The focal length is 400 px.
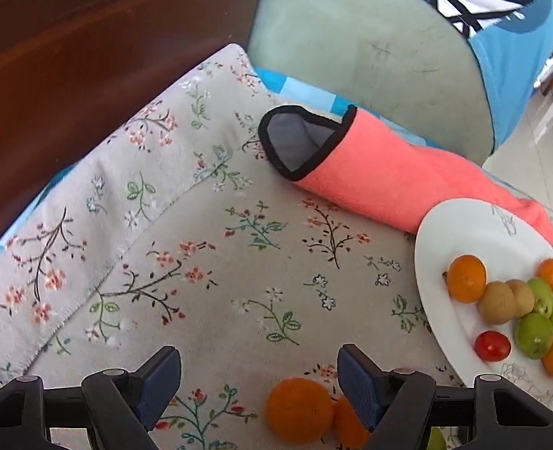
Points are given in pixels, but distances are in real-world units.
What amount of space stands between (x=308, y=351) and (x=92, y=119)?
18.8cm

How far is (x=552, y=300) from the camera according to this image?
0.806 ft

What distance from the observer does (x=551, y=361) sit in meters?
0.217

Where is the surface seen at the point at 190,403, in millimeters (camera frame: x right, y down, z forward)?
(-40, 84, 170)

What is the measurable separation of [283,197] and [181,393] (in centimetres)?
15.7

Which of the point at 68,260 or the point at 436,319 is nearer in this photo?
the point at 68,260

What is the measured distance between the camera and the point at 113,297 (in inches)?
7.81

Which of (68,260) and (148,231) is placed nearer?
(68,260)

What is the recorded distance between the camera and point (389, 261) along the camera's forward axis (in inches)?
10.43

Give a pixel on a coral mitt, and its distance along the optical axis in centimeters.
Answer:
[394,177], 29.2 centimeters

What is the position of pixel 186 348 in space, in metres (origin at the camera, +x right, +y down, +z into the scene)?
(-0.045, 0.061, 0.188)

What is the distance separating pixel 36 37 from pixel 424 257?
10.19 inches

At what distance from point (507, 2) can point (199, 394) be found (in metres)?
0.422

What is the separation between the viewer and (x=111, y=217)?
0.217 meters

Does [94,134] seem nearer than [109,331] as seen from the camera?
No

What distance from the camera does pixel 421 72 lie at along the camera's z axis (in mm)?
385

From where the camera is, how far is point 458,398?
0.272 feet

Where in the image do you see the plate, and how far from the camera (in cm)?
[437, 230], 27.5 cm

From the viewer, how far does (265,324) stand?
208 millimetres
